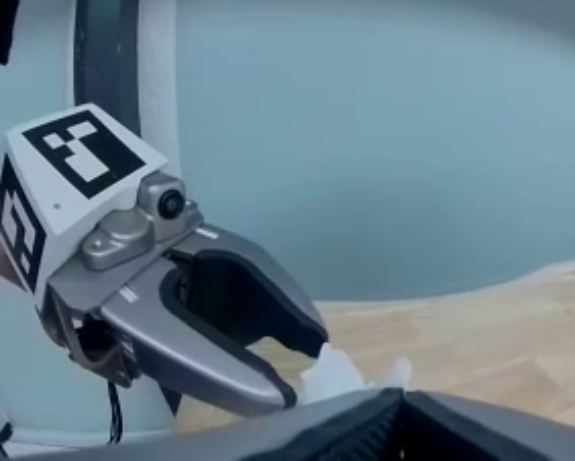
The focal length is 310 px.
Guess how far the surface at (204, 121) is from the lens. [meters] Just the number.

0.750

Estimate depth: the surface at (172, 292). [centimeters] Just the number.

16.2

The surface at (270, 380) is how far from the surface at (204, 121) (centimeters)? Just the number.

72.0

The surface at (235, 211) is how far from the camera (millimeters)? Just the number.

812

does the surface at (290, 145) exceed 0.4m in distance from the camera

yep

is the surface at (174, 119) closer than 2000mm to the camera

yep

